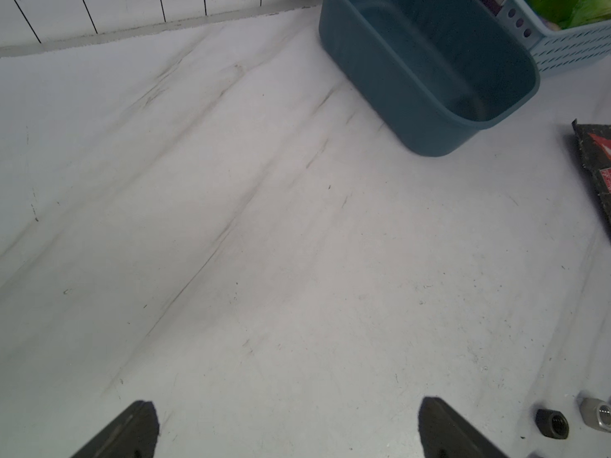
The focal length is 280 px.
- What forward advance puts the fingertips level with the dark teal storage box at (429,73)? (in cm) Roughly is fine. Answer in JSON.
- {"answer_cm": 36}
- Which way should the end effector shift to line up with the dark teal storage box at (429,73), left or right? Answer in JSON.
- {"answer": "right"}
